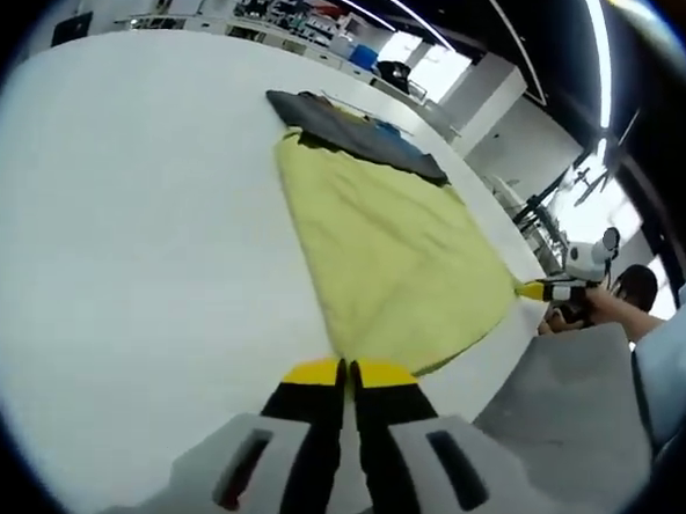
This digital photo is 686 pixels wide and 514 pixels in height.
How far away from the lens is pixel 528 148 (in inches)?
134.33

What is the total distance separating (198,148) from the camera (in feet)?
0.53

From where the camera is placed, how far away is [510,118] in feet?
11.69

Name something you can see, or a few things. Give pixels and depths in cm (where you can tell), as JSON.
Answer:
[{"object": "grey floor", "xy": [578, 413]}, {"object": "dark grey garment", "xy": [352, 124], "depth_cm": 33.9}, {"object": "white table", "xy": [138, 240], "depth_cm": 9.9}, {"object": "yellow garment", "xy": [393, 251], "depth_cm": 20.2}]

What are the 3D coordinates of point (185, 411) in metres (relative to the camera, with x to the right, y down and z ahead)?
(-0.066, 0.065, 0.071)

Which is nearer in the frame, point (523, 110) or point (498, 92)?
point (498, 92)

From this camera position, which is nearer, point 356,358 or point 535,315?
point 356,358

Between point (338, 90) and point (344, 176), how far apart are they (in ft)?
1.52

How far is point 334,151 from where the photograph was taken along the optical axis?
260 mm

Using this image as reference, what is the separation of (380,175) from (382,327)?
195 mm

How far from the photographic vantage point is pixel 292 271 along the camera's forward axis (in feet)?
0.47

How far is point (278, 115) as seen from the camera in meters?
0.27

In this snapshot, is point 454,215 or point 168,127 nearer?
point 168,127

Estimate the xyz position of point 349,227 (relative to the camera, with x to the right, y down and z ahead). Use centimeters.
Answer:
(0.5, -2.3, 19.2)

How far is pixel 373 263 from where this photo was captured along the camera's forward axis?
181mm

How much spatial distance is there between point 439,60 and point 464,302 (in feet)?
20.43

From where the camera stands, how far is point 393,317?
0.16 metres

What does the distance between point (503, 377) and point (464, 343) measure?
0.08m
